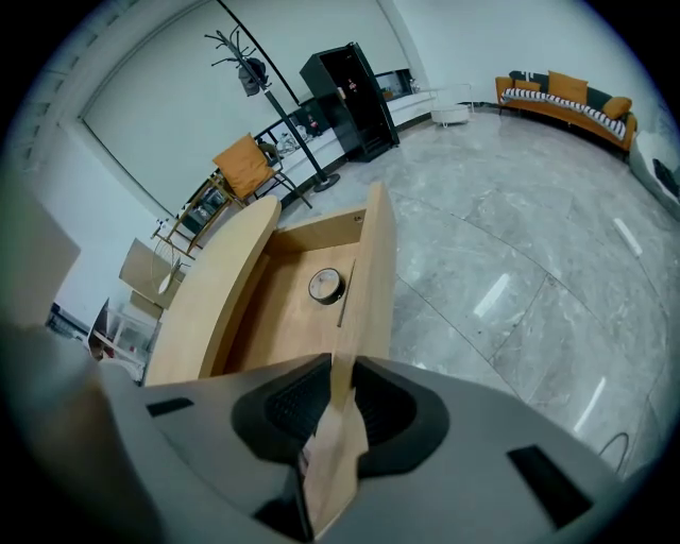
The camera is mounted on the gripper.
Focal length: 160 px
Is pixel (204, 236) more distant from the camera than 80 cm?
yes
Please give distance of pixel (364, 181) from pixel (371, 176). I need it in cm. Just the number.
6.5
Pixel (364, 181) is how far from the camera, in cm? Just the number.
114.2
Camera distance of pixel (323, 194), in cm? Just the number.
134.6
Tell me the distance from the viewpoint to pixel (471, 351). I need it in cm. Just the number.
36.9
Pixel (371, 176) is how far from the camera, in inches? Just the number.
44.8
